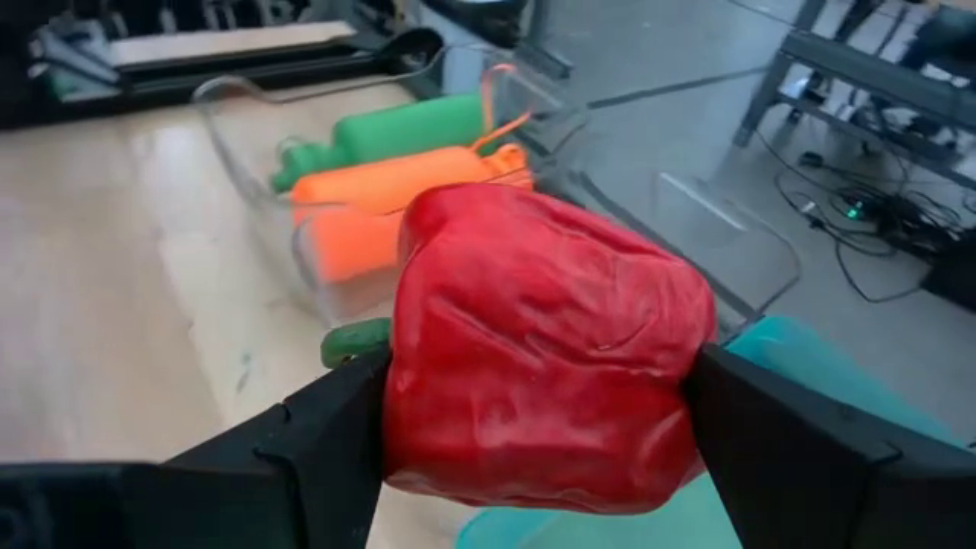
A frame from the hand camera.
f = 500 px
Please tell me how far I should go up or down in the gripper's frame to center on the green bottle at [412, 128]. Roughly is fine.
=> 3 cm up
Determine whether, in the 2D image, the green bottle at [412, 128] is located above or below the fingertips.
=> above
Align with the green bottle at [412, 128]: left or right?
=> left
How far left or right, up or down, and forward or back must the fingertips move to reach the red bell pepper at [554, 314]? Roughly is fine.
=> 0 cm right, 2 cm up, 2 cm back
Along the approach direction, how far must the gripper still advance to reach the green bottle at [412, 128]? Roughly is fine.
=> approx. 32 cm
